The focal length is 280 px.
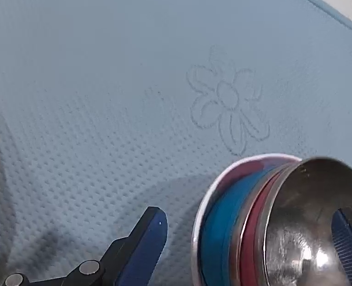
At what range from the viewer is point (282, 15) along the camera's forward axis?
0.299 meters

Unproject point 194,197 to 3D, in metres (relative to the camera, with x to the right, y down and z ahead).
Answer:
(0.013, 0.038, 0.198)

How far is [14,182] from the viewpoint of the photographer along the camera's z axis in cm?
16.0

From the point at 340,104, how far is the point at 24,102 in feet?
1.059

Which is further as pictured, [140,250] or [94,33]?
[94,33]

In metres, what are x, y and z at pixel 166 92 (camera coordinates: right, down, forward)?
(-0.008, -0.039, 0.218)

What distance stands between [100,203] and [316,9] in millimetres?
373

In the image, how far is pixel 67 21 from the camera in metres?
0.206

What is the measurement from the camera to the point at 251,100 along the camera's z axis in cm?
24.3

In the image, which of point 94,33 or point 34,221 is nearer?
point 34,221

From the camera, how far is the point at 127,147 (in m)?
0.194

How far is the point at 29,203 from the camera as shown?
0.160 meters

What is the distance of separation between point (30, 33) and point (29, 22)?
12 mm

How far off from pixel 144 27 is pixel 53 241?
0.180 metres

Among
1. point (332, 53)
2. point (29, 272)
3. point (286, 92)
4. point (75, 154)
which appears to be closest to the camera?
point (29, 272)

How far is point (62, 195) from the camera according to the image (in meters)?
0.169

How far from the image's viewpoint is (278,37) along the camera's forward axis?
0.284m

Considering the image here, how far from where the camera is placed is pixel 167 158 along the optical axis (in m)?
0.201

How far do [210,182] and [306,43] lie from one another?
220 millimetres

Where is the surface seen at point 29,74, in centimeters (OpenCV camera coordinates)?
(-11.2, -4.8, 18.4)

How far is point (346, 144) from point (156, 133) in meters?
0.215

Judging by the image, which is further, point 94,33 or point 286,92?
point 286,92

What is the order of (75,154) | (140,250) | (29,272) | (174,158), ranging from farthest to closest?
(174,158) > (75,154) > (29,272) > (140,250)
